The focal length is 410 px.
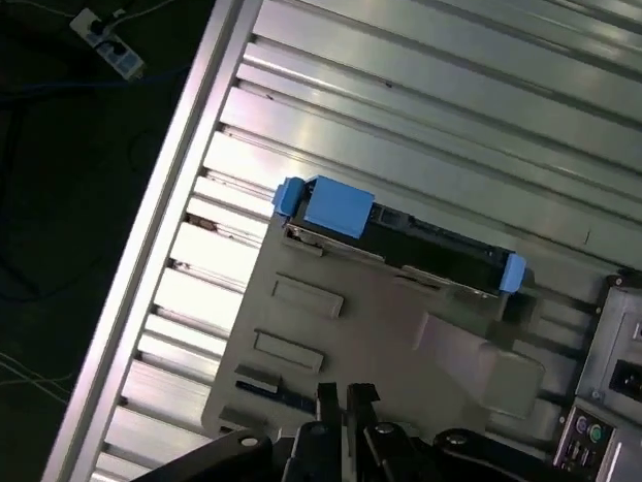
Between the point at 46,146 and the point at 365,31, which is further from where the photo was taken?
the point at 46,146

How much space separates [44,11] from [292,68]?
1219mm

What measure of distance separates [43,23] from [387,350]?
1.37m

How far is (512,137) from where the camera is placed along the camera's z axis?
1.119ft

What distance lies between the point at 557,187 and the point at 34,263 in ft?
4.22

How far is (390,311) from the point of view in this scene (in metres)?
0.33

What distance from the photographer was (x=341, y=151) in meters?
0.34

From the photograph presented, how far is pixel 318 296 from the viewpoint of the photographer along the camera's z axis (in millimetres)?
318

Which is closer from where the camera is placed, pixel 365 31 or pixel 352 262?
pixel 352 262

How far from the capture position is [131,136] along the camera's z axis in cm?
114.7

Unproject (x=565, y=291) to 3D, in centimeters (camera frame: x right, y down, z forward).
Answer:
(20.1, 4.2, 33.6)

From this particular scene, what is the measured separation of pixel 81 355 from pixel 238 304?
104.5cm

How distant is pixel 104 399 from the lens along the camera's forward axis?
0.33 metres

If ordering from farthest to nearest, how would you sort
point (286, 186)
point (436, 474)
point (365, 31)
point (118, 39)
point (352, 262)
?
point (118, 39) → point (365, 31) → point (352, 262) → point (286, 186) → point (436, 474)

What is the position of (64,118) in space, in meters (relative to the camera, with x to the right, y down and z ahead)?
(-0.723, -0.347, 1.141)

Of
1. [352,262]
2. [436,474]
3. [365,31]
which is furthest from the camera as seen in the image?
[365,31]

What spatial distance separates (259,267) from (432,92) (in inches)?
8.03

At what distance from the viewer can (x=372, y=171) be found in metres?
0.34

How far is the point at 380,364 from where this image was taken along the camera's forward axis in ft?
1.06

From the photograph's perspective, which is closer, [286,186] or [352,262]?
[286,186]

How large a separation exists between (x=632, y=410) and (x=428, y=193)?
21.3 centimetres

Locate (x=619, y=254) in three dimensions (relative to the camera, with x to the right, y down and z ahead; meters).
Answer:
(0.248, 0.011, 0.338)

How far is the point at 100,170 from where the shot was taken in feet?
3.75
